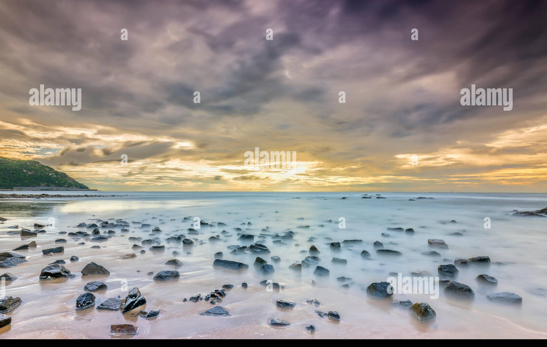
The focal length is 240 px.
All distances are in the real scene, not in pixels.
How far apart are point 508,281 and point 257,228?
10988 millimetres

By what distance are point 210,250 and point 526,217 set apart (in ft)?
92.2

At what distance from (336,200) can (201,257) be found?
6133cm

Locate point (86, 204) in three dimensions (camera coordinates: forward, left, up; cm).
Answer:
(3385, 2673, -456)

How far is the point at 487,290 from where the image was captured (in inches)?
219

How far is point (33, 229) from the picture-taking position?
12723mm

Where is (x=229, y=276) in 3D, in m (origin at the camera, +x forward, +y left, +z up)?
(6.17, 1.15, -2.72)

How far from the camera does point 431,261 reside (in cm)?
789

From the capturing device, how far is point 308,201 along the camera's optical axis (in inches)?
2411

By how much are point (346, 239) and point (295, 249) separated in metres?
3.36

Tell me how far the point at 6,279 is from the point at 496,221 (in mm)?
27153

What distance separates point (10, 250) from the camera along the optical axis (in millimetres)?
8017

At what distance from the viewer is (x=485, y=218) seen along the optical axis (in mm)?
20523

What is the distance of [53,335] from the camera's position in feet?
10.8

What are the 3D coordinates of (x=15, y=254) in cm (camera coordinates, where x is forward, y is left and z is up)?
(706, 780, -247)

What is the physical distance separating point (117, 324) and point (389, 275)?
6.32 meters

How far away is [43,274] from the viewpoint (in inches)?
215

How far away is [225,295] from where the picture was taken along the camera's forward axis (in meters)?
4.81

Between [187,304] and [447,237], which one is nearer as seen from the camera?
[187,304]
